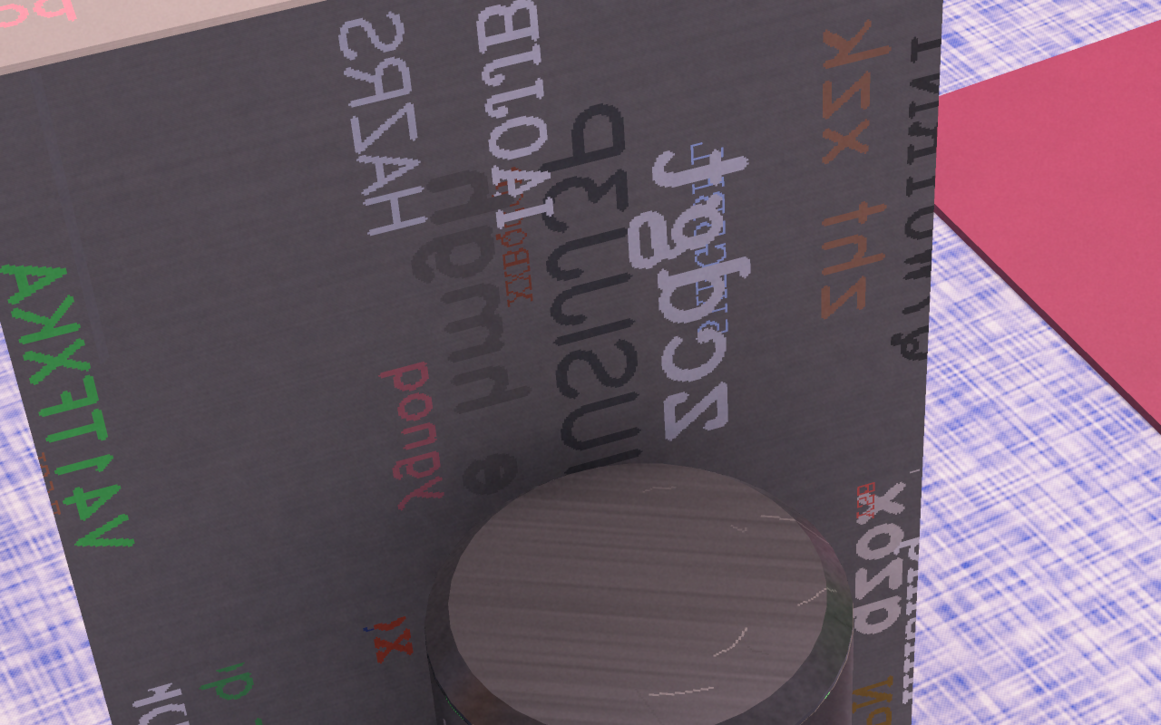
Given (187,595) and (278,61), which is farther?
(187,595)

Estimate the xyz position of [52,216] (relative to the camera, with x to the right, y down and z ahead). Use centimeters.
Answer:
(-7.5, -2.1, 35.3)

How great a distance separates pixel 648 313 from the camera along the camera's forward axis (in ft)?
1.320

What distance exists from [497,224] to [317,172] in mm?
32

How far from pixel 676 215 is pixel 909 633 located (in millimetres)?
123

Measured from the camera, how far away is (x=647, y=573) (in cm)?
38.1

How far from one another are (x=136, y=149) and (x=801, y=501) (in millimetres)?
148

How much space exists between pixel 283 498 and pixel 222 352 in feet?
0.109

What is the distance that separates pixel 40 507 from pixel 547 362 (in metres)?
0.217

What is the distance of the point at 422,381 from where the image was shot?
0.395m

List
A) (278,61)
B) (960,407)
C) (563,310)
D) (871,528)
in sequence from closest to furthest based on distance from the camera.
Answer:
(278,61)
(563,310)
(871,528)
(960,407)

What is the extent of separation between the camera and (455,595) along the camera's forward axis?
38.0 cm

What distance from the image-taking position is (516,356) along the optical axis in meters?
0.399

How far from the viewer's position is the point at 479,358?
396mm

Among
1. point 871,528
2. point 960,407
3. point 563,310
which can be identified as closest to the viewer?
point 563,310

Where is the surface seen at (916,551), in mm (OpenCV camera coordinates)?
(63, 35, 461)

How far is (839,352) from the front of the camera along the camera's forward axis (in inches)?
16.62

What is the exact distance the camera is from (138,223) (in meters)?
0.359

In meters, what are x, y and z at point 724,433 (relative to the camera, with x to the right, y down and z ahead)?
(0.025, 0.012, 0.425)

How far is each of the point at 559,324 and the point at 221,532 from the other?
0.064m

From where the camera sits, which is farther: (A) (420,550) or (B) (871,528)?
(B) (871,528)

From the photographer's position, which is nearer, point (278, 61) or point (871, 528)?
point (278, 61)

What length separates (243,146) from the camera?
0.357m
